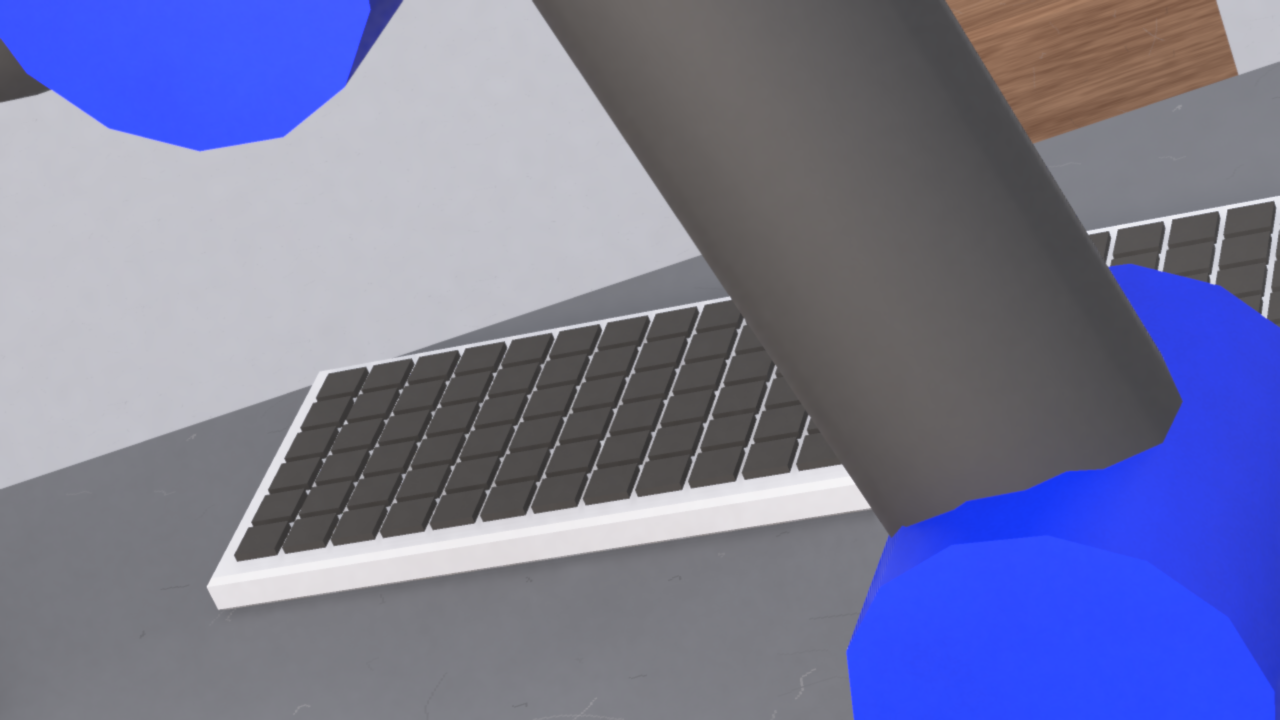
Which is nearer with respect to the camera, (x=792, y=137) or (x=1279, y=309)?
(x=792, y=137)

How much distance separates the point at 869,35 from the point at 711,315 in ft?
1.917

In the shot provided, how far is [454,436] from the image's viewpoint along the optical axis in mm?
1195

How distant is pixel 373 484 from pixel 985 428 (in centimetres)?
56.3

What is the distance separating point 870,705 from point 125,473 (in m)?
0.665

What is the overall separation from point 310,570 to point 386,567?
0.092 ft

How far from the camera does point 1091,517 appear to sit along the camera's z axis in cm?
64.4

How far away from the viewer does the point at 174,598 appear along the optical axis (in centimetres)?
120.4

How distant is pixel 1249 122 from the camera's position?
122.0 centimetres

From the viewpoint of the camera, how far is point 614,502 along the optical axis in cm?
112.7

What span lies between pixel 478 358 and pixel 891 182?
2.031 ft

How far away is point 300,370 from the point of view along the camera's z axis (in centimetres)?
301.3

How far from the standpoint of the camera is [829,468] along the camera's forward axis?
3.604ft

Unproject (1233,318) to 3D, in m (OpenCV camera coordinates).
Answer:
(0.122, -0.009, 0.701)

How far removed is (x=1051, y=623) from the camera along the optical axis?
651 mm

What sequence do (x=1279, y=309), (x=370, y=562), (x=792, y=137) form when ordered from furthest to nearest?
(x=370, y=562), (x=1279, y=309), (x=792, y=137)

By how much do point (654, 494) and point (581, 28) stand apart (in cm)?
51.1

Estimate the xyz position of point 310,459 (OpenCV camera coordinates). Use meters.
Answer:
(-0.118, 0.036, 1.217)

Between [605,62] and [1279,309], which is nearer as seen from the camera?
[605,62]

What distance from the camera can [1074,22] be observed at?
1.885 metres

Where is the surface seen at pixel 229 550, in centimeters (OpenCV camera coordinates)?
(-14.3, 6.7, 119.0)

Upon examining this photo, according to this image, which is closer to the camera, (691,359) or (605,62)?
(605,62)

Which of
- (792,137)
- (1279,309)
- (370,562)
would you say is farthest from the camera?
(370,562)
